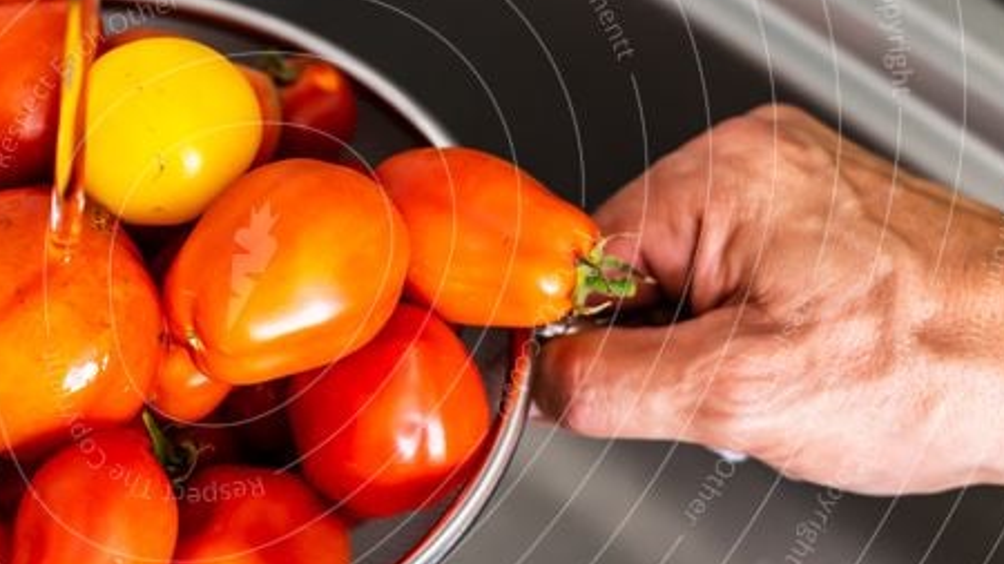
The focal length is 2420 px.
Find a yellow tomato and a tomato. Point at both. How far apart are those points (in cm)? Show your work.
Yellow tomato: at (168, 130), depth ≈ 61.6 cm
Tomato: at (30, 326), depth ≈ 58.7 cm
Gap across the image ≈ 6.0 cm
Depth gap = 61.6 - 58.7 = 2.9 cm
Straight-line distance = sqrt(gap across the image^2 + depth gap^2) = sqrt(6.0^2 + 2.9^2) = 6.7 cm
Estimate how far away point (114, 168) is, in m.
0.618
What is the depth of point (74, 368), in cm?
59.0
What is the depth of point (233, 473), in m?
0.637
